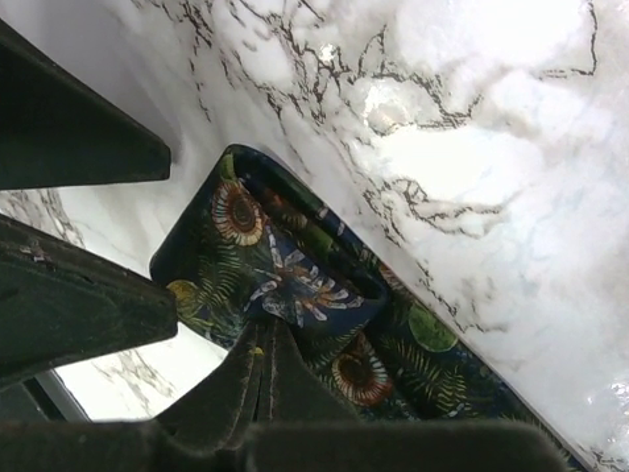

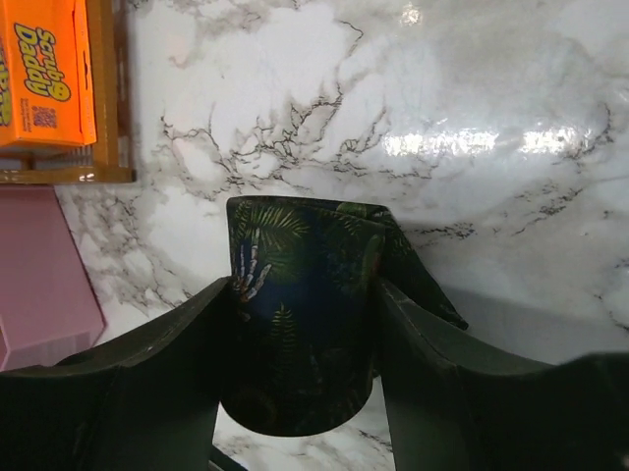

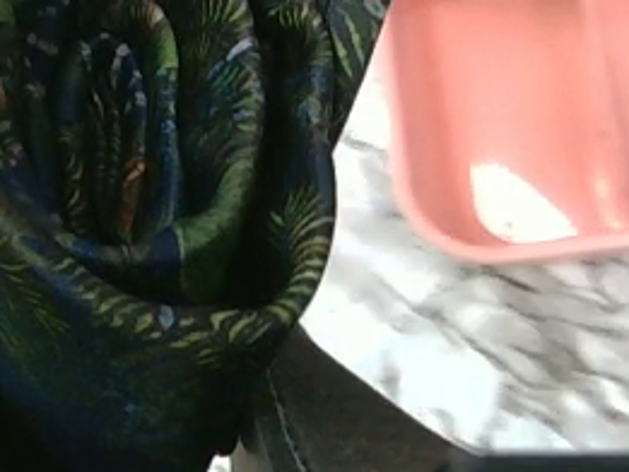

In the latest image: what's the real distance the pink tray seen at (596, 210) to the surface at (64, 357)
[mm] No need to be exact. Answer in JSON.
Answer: {"value_mm": 298}
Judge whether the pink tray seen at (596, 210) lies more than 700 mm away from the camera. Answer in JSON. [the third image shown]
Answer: {"value": false}
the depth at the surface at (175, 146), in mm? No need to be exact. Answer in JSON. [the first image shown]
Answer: {"value_mm": 170}
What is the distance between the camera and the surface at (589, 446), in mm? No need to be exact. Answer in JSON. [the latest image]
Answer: {"value_mm": 350}
